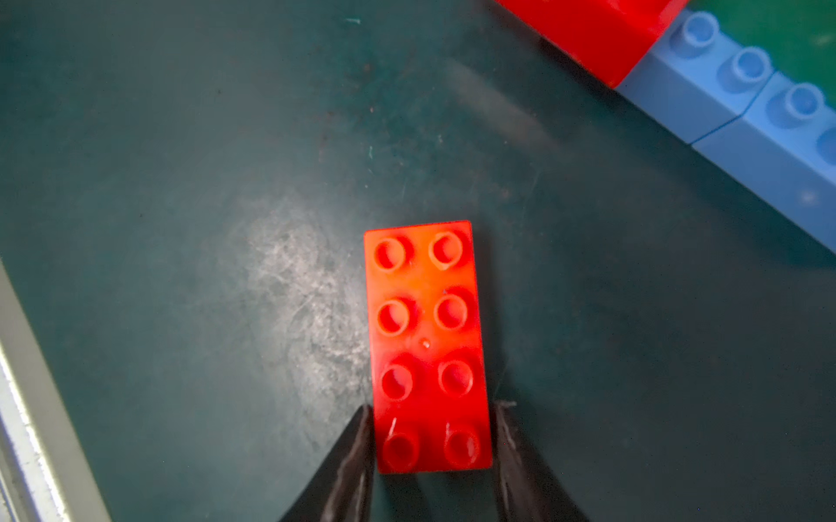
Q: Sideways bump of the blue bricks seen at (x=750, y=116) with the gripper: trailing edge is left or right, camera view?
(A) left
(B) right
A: A
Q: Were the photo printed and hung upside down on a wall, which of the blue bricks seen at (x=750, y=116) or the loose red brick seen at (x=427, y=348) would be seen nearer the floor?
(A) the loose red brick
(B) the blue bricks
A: B
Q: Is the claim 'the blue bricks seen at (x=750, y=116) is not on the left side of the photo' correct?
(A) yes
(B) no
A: A
